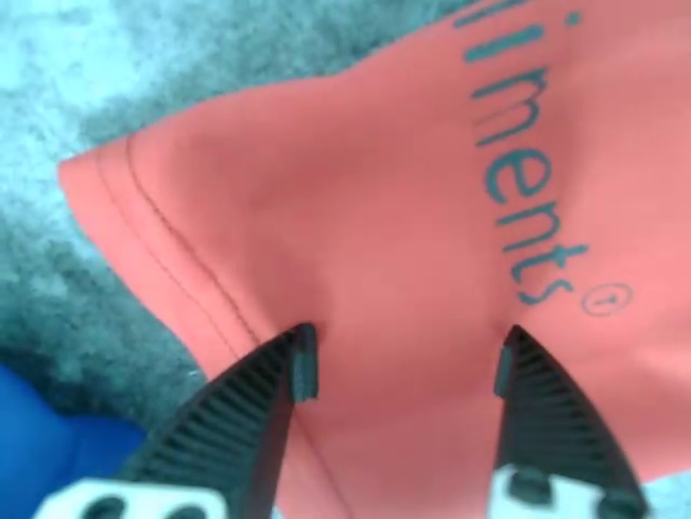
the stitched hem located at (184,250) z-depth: 10.4 cm
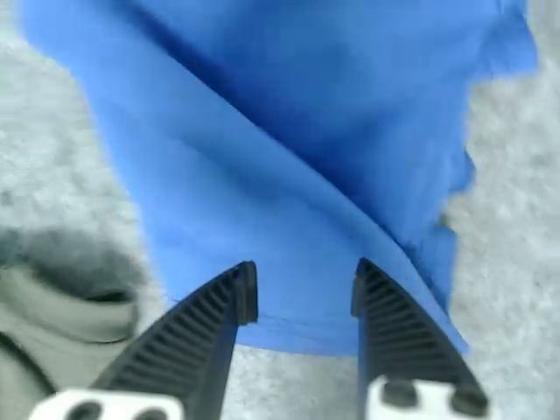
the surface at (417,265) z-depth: 18.4 cm
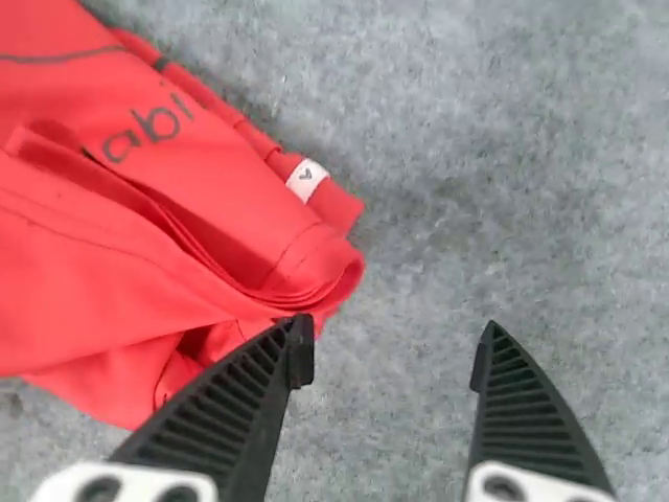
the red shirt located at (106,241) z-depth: 15.5 cm
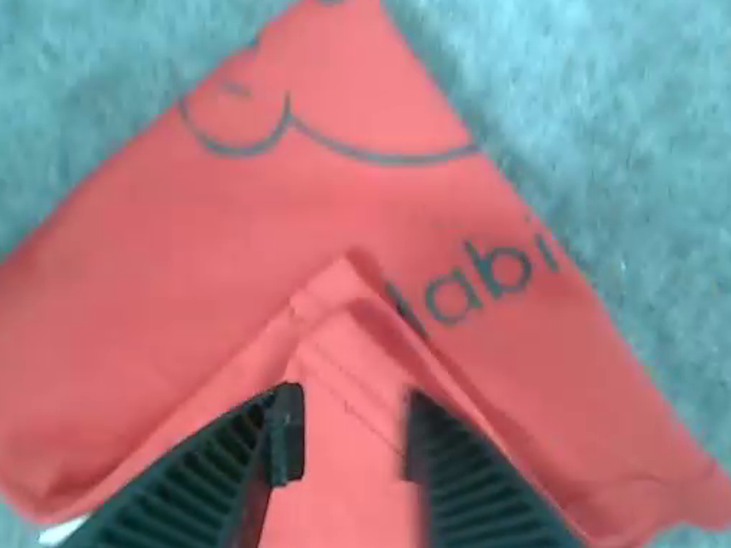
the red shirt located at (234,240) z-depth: 15.3 cm
